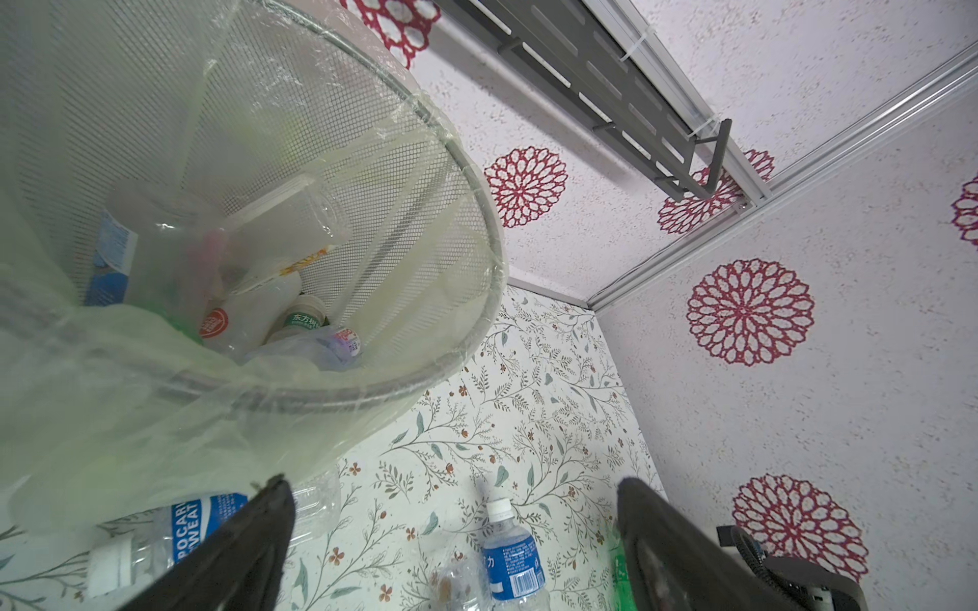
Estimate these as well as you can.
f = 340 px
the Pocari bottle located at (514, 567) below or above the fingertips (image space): below
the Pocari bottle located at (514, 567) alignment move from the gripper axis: 53 millimeters to the right; 318 millimeters down
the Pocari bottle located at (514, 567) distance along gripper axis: 146 millimeters
